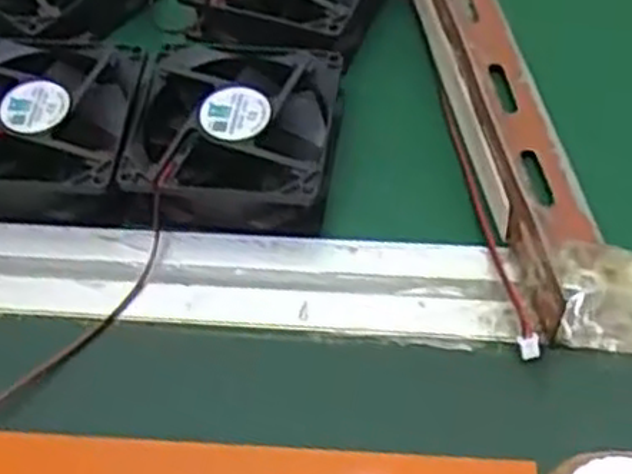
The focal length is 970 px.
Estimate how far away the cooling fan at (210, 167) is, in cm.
39.8
